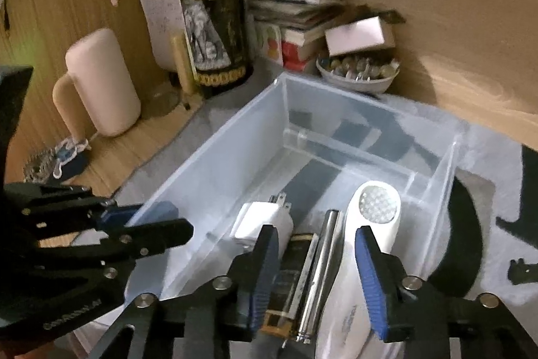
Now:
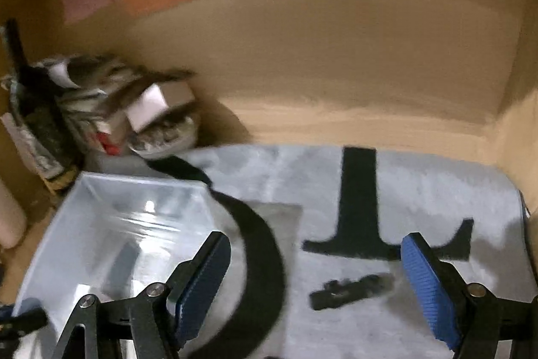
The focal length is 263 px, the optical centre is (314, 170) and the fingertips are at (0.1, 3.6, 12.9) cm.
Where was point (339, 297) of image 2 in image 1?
[521, 275]
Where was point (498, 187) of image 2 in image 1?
out of view
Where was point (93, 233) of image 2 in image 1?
[262, 146]
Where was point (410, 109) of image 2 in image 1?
out of view
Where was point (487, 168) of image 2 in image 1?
out of view
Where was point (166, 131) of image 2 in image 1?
[371, 66]
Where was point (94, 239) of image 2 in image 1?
[261, 153]
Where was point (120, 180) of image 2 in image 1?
[342, 94]
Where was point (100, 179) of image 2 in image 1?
[310, 86]
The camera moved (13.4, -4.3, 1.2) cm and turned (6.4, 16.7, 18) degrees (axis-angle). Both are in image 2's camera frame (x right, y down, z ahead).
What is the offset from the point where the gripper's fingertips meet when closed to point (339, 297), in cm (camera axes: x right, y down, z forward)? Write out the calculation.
Same point in image 1: (521, 275)
Lens distortion: too large to triangulate
Depth by eye ≈ 20.1 cm
Right of the camera ≈ 2.1 cm
Down from the camera ≈ 10.5 cm
From the fingertips = (right, down, depth) - fingertips = (2.1, 10.5, 20.1) - (0.1, 3.6, 12.9) = (2.0, 6.9, 7.2) cm
Is that point where the fingertips would close? no
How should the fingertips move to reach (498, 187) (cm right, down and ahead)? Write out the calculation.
Same point in image 1: out of view, so can't triangulate
Depth by eye ≈ 24.6 cm
Right of the camera ≈ 21.0 cm
Down from the camera ≈ 1.9 cm
From the fingertips = (right, down, depth) - fingertips = (21.0, 1.9, 24.6) - (0.1, 3.6, 12.9) = (20.9, -1.7, 11.7) cm
Is that point where the fingertips would close? no
